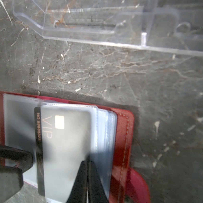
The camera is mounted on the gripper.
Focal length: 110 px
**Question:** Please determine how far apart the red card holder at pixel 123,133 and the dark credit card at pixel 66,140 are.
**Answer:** 49 mm.

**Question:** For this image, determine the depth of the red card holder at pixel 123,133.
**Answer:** 85 mm.

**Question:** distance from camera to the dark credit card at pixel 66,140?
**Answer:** 98 mm.

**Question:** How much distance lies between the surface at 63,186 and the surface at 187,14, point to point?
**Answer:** 151 mm.

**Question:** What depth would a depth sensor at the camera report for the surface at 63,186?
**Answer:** 104 mm.

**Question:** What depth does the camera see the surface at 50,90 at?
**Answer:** 116 mm.

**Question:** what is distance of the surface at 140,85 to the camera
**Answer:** 85 mm.

